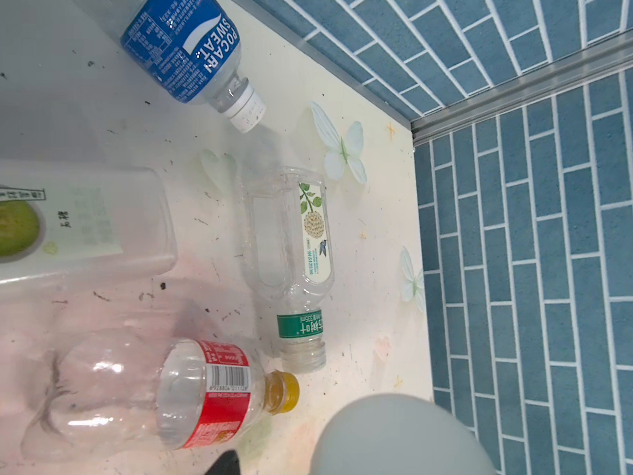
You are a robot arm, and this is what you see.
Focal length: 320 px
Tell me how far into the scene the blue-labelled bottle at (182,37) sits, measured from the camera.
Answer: Somewhere near 221 millimeters.
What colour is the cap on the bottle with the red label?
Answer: Yellow
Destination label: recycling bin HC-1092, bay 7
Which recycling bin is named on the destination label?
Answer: The label names recycling bin HC-1092.
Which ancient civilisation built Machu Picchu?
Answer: Machu Picchu was built by the Inca.
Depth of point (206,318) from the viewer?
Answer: I'd say 259 millimeters.
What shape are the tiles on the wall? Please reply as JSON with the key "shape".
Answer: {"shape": "rectangular"}
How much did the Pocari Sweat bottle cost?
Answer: Can't tell from the photo
